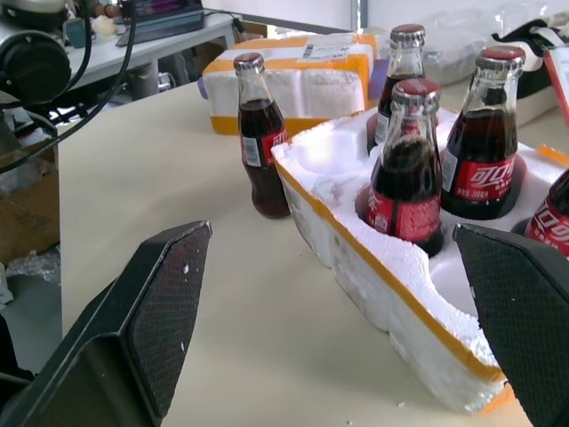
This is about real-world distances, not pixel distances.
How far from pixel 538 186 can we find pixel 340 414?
0.219m

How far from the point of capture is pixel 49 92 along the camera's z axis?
331mm

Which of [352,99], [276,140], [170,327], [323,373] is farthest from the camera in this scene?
[352,99]

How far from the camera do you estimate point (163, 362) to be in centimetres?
6.9

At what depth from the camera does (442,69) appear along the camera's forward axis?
1.885 ft

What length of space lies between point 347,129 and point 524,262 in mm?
294

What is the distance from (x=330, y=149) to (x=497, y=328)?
28.6cm

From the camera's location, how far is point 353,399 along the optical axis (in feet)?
0.842

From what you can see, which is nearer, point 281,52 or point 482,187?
point 482,187

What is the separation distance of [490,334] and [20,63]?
0.395 m

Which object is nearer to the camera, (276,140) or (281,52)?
(276,140)

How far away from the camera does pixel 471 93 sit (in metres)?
0.237

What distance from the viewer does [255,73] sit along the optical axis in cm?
32.5

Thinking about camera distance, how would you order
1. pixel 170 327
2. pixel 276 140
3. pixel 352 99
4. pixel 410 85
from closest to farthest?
1. pixel 170 327
2. pixel 410 85
3. pixel 276 140
4. pixel 352 99

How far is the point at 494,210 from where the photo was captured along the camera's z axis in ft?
0.869

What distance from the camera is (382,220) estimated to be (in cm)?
24.3

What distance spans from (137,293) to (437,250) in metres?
0.238

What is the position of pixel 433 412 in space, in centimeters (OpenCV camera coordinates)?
(10.6, 13.9, 24.1)

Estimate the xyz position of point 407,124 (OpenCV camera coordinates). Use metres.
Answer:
(0.075, -0.052, 0.207)

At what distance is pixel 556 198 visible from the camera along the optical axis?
20.6cm

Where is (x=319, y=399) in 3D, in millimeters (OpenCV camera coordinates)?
(29, 140, 261)

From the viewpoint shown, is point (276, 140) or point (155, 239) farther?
point (276, 140)

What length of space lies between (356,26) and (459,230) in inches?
45.93
